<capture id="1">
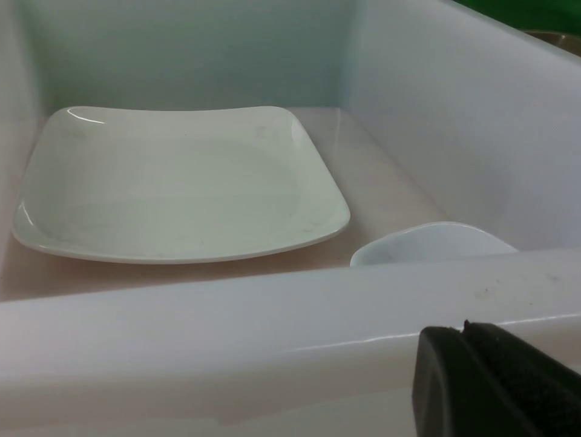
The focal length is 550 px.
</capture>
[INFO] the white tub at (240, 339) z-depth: 13.2 cm
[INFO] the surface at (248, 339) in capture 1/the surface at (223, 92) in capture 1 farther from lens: The surface at (223, 92) in capture 1
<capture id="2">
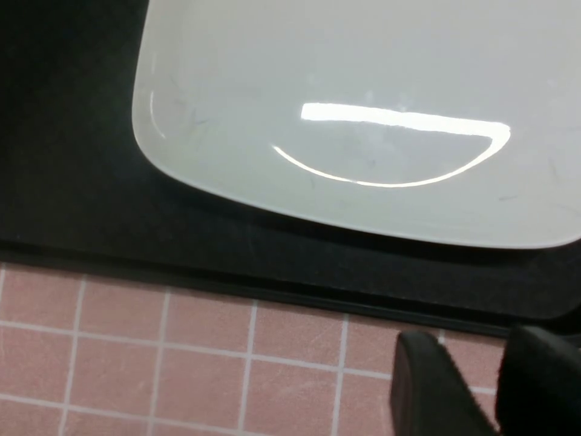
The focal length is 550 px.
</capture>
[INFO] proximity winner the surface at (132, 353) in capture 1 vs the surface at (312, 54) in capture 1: The surface at (132, 353) in capture 1
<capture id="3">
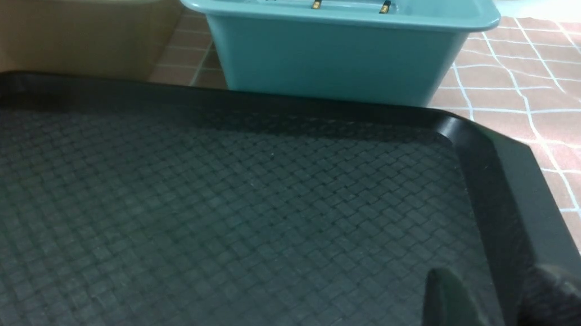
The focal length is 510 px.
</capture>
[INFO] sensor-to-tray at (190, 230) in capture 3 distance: 31.2 cm
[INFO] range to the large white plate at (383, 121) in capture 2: 29.4 cm
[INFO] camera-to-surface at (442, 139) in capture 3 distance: 39.6 cm
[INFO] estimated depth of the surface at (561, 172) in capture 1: 34.0 cm
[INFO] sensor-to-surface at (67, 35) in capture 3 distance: 39.9 cm
